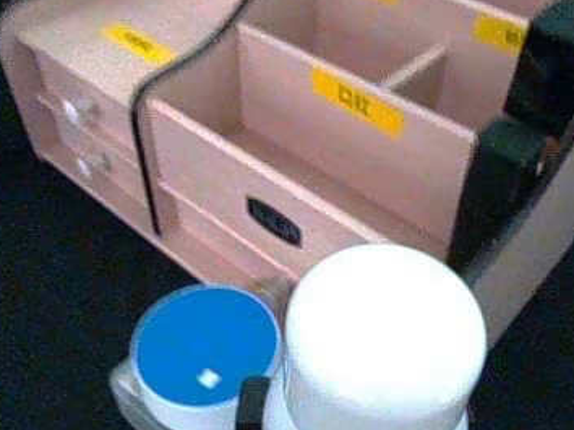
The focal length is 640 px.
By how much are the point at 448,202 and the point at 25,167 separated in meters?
0.255

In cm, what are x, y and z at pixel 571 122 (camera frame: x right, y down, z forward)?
(9.9, -3.2, 21.6)

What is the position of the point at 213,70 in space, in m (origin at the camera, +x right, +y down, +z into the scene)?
(-0.035, -0.069, 0.305)

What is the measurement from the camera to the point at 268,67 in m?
0.299

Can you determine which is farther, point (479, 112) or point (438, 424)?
point (479, 112)

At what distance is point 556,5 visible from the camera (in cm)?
22.5

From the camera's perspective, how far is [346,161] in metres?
0.291

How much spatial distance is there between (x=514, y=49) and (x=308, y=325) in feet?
0.681

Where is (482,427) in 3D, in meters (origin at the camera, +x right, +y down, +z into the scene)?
(0.082, 0.089, 0.266)

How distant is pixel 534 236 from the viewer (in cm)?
24.0

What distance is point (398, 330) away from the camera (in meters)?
0.104

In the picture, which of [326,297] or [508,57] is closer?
[326,297]

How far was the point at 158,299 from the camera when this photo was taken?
31.5 cm

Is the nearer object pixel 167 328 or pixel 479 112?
pixel 167 328

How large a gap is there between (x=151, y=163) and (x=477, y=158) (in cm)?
15.7

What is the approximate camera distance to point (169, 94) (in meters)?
0.292

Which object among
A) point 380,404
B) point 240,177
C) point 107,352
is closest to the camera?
point 380,404

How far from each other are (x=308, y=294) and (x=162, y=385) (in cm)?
12.6

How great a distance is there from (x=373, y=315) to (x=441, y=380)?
0.049 ft

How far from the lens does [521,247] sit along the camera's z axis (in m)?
0.230

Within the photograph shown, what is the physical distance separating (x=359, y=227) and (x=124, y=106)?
5.33 inches

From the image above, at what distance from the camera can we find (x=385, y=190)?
0.281 metres

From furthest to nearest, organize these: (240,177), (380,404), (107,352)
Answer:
(107,352)
(240,177)
(380,404)
